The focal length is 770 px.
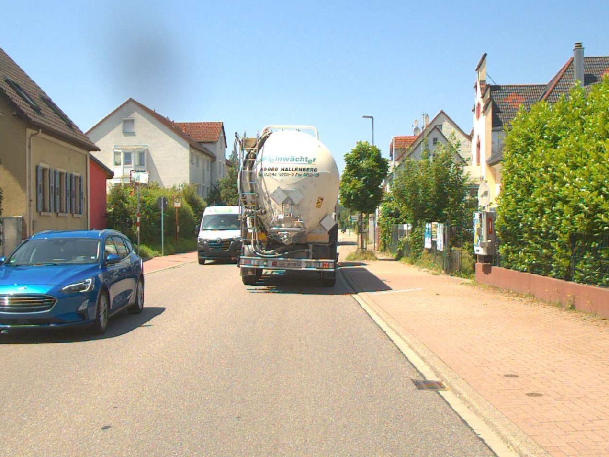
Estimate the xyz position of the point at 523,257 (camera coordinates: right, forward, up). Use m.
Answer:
(4.76, 16.97, -0.61)

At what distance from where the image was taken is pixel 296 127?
1874 centimetres

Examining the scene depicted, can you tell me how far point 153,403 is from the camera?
6607 millimetres

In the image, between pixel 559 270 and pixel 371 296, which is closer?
pixel 559 270

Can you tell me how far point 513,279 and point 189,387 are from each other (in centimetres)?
1166

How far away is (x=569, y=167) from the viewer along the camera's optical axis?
1400cm

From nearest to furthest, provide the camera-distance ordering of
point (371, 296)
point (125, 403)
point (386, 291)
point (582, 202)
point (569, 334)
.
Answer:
point (125, 403)
point (569, 334)
point (582, 202)
point (371, 296)
point (386, 291)

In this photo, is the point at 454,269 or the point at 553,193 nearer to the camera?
the point at 553,193

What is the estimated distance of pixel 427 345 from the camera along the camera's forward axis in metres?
10.1

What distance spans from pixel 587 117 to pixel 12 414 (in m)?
12.2

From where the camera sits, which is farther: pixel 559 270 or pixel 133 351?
pixel 559 270

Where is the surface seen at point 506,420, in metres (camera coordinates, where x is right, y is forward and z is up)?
(1.62, 6.22, -1.46)

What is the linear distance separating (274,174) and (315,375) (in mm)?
10285

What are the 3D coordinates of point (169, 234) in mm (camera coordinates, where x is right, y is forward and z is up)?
(-7736, 44204, -330)

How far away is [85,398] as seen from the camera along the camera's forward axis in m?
7.02

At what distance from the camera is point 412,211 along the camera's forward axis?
1265 inches

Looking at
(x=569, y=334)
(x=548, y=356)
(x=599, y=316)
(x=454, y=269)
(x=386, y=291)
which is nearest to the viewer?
(x=548, y=356)

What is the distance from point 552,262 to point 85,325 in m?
9.07

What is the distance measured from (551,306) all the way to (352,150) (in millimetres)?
21730

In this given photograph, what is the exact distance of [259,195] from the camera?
18.2 metres

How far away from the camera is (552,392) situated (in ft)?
23.6

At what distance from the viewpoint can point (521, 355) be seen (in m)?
9.19

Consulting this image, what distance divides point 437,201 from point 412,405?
2368cm
